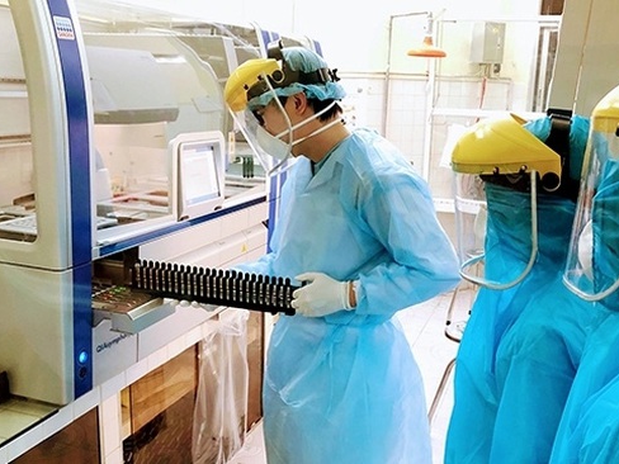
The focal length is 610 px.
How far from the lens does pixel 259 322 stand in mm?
2427

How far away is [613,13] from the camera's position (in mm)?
1225

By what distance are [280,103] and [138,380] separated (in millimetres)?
902

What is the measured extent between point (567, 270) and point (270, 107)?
31.4 inches

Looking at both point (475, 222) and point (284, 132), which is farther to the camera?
point (284, 132)

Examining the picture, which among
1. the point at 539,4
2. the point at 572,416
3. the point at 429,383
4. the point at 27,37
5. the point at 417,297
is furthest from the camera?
the point at 539,4

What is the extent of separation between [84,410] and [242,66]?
88 cm

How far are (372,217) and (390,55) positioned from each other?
10.5 feet

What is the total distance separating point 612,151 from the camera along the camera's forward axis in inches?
28.7

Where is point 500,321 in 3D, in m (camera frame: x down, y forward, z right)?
(0.15, 1.03, 0.33)

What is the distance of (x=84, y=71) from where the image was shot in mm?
1182

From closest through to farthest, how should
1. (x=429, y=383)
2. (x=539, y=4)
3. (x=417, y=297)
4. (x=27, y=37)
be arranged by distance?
(x=27, y=37) < (x=417, y=297) < (x=429, y=383) < (x=539, y=4)

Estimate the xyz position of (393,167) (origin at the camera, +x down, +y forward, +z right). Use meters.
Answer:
(-0.15, 1.41, 0.20)

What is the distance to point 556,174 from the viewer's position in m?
0.89

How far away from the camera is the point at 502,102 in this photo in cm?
436

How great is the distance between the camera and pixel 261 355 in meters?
2.49

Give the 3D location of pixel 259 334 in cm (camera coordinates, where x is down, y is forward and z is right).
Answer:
(41, 245, -20)

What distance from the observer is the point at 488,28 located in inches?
162

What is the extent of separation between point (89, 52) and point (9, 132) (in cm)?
29

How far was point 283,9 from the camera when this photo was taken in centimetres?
361

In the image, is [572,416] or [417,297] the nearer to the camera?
[572,416]

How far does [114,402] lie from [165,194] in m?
0.58
